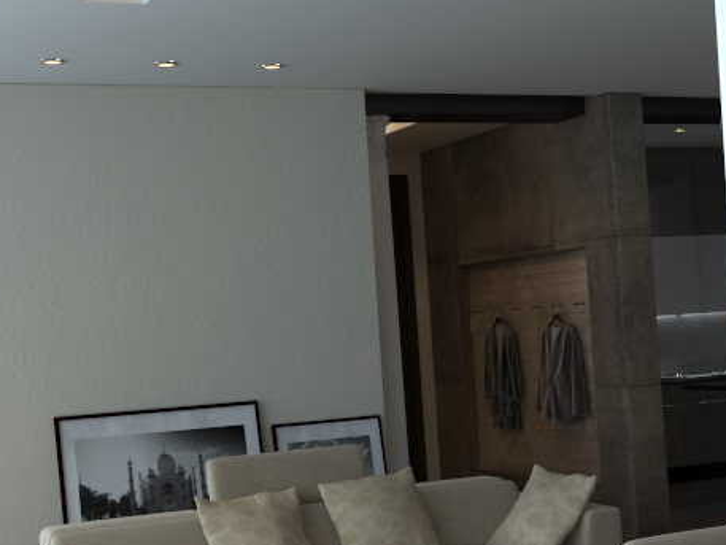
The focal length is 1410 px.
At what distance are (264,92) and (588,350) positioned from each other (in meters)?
3.11

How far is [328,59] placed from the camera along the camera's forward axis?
7727mm

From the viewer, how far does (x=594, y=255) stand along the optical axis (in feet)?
31.6

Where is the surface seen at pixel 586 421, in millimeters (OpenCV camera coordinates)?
(1602, 1067, 10012)

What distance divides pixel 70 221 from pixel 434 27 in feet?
7.79

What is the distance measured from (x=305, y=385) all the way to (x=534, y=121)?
8.95ft

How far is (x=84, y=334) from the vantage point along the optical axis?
794cm

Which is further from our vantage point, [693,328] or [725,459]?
[693,328]

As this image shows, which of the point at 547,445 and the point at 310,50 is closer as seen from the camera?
the point at 310,50

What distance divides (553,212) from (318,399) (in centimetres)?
262

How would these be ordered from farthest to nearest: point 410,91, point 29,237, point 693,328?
1. point 693,328
2. point 410,91
3. point 29,237

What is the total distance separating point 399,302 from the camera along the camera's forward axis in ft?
39.5

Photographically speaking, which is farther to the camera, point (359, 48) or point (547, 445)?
point (547, 445)

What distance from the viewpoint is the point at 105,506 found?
25.7 ft

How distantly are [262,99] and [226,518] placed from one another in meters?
2.96

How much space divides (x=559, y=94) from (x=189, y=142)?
103 inches

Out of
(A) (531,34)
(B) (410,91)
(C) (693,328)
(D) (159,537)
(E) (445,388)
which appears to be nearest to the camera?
(D) (159,537)

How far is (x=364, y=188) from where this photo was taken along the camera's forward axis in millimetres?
8673

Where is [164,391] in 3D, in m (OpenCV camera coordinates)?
(-1.13, 0.68, 8.10)

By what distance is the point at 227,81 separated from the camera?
822 centimetres

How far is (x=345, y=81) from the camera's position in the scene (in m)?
8.45

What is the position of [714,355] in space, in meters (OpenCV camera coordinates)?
(3.35, 0.79, 13.34)

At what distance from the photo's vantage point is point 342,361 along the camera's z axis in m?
8.54
